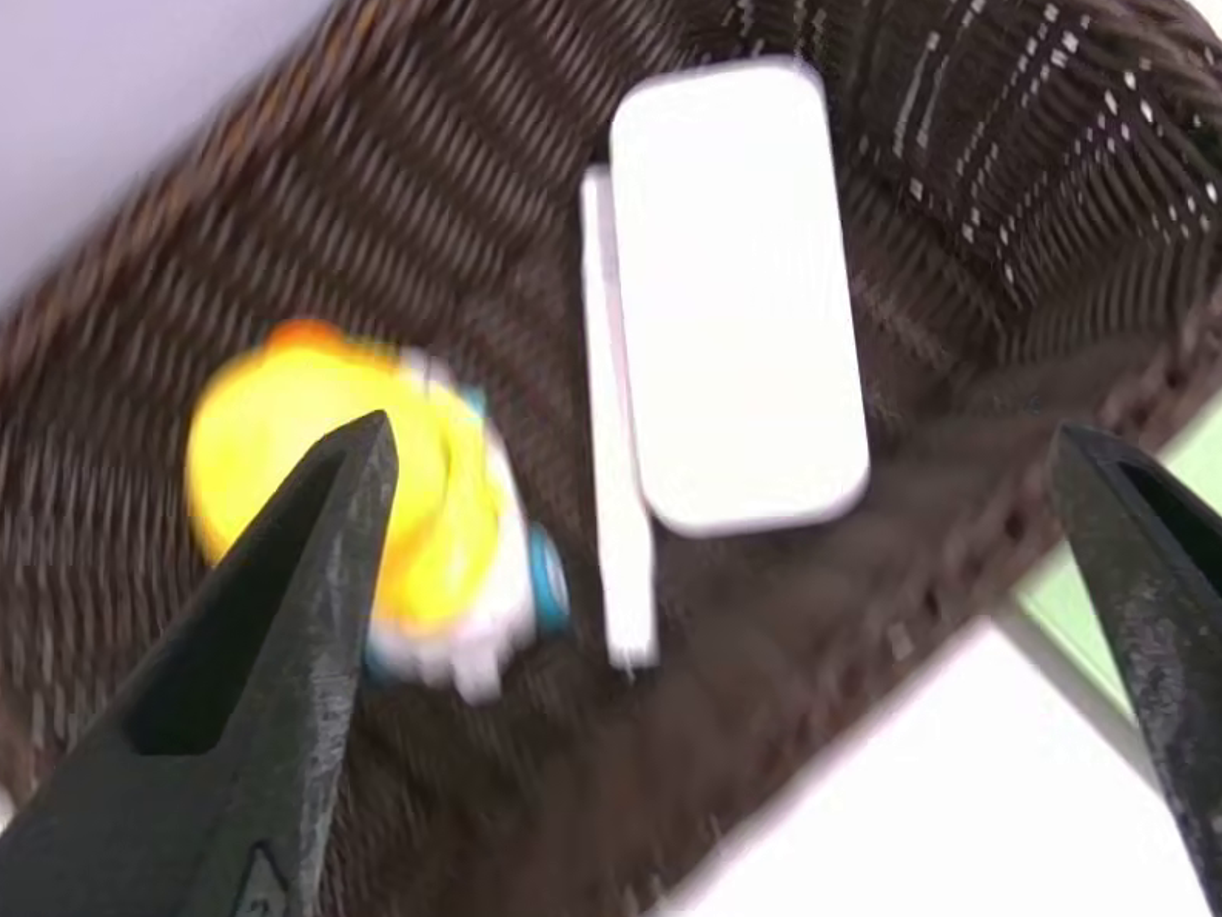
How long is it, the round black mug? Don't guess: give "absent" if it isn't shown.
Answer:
absent
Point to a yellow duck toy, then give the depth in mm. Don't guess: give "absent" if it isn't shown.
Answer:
x=439, y=504, 220 millimetres
